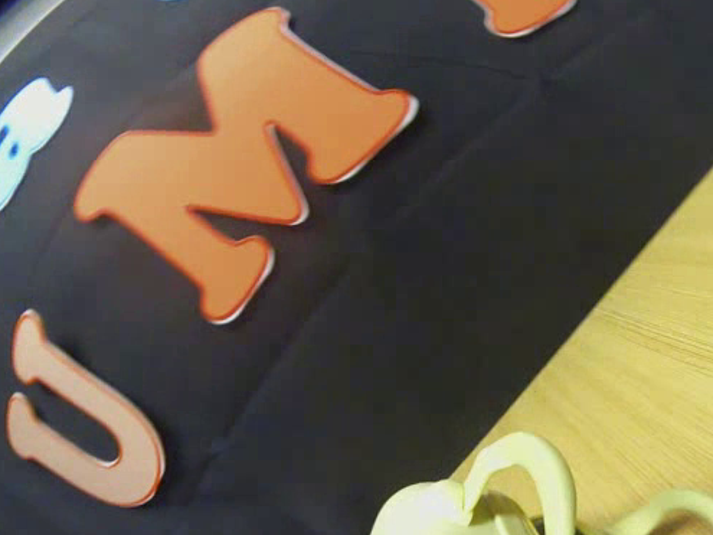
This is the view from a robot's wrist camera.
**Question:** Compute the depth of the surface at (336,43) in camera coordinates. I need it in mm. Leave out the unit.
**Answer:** 551

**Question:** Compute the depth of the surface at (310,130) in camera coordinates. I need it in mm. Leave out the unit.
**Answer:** 534

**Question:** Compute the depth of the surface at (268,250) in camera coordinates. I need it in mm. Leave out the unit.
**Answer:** 547

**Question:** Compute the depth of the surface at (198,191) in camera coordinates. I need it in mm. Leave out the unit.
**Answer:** 527

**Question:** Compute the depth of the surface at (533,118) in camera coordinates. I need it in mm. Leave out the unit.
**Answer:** 583

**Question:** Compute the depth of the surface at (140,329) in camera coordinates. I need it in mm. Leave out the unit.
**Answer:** 564

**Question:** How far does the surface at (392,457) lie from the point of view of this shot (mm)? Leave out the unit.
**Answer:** 560

